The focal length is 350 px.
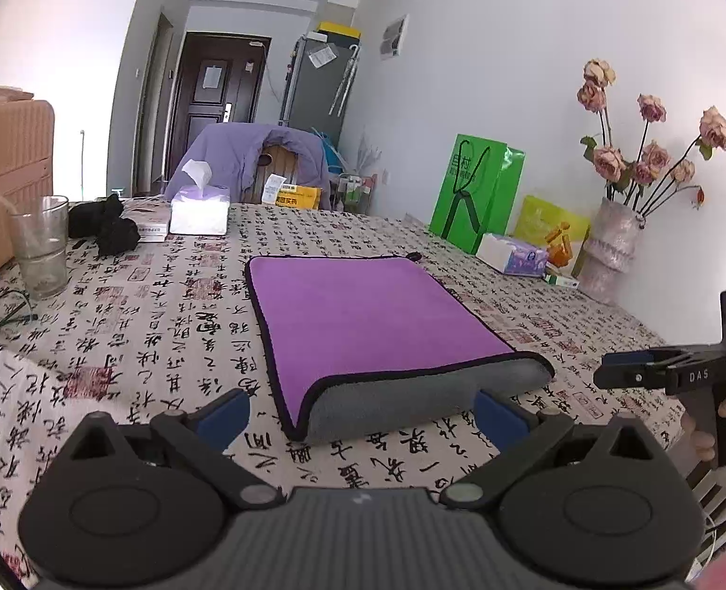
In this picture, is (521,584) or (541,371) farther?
(541,371)

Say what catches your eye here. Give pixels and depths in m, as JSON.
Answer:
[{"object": "towel", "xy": [378, 330], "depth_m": 0.397}, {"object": "table", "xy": [128, 321], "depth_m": 0.307}]

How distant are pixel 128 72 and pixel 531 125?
3.005 metres

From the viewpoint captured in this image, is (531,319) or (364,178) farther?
(364,178)

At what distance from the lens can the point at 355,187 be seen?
221.5 centimetres

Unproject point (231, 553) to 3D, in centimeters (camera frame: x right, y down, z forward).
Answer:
(-2.0, 3.9, 4.0)

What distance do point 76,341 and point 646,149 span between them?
97.0cm

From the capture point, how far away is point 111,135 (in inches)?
81.52

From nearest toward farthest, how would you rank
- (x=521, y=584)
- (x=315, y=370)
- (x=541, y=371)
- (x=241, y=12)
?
(x=521, y=584) → (x=315, y=370) → (x=541, y=371) → (x=241, y=12)

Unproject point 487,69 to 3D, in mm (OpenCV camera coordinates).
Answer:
(541, -987, 1234)

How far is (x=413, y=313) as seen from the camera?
1.481 ft

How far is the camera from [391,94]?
212.0cm

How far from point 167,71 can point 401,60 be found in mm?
3155

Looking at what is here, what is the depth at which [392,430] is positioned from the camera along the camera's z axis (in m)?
0.263

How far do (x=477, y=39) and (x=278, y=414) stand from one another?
5.725ft

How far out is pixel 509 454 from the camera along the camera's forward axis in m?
0.070

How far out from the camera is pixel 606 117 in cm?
60.1

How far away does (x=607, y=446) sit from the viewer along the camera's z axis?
65 mm
